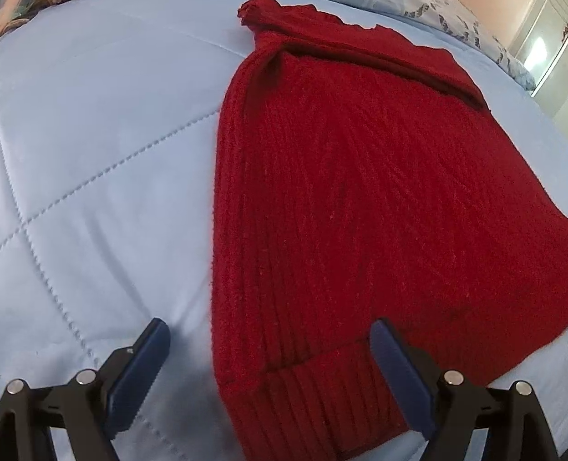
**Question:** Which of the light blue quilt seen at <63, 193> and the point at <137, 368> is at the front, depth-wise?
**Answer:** The point at <137, 368>.

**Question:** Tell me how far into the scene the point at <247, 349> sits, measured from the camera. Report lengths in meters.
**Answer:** 0.101 m.

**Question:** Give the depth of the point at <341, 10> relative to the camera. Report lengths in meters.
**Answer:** 0.480 m.

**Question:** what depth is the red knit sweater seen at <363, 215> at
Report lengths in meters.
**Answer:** 0.149 m.

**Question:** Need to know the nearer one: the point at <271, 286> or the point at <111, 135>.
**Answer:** The point at <271, 286>.

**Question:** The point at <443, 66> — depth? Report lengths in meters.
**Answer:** 0.326 m.

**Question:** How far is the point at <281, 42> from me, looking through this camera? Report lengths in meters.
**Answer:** 0.246 m.

